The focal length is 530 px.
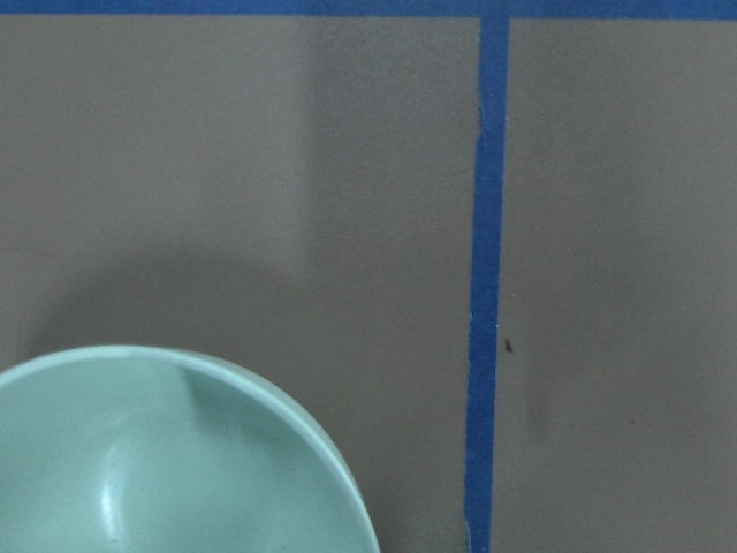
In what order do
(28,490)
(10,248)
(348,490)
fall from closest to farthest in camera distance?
(348,490) → (28,490) → (10,248)

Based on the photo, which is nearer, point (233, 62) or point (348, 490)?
point (348, 490)

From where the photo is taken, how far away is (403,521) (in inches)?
7.54

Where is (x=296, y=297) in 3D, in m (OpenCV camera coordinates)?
(-0.026, 0.008, 0.189)

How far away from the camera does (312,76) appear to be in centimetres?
18.6

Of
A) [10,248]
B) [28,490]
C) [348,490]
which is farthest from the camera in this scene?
[10,248]

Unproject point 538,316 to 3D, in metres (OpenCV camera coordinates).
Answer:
(0.060, 0.015, 0.187)

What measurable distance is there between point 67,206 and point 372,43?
0.404 ft

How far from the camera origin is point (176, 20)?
0.19 meters

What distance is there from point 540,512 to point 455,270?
92 millimetres

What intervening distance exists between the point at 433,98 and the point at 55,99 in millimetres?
134

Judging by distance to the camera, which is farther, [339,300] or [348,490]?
[339,300]

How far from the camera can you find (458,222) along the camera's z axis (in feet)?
0.61

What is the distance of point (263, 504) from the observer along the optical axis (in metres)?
0.18

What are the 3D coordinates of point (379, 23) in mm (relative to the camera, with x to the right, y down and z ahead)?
(4, -87, 184)

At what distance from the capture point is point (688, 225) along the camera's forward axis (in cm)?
18.4

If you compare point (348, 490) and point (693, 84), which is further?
point (693, 84)

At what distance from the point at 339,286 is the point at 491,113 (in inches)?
3.16

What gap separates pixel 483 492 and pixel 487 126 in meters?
0.13

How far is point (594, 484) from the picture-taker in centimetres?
18.9

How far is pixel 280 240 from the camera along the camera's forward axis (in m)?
0.19

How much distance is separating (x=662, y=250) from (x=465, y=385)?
0.272ft

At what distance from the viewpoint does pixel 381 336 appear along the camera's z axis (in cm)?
18.9
